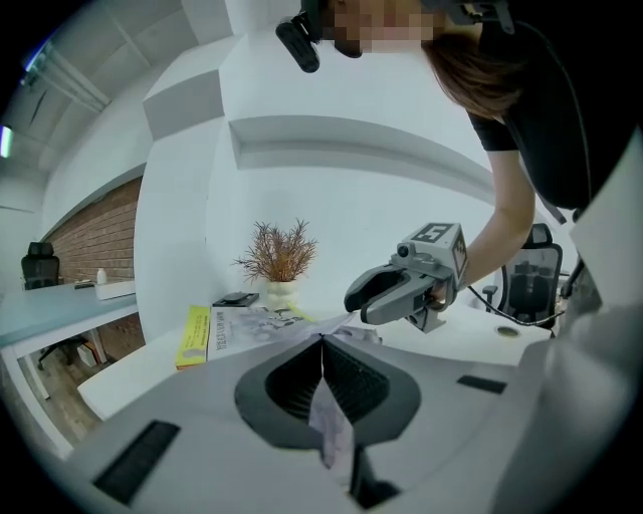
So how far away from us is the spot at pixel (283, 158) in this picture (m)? That's 0.616 m.
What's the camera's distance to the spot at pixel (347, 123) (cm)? That's 50.7 cm.
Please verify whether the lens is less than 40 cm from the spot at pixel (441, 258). yes
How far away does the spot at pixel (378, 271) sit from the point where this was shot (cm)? Its depth is about 21.8 cm.
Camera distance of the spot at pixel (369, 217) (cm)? About 65.9 cm.
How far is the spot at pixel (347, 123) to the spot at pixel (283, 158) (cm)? Just about 31.7 cm.
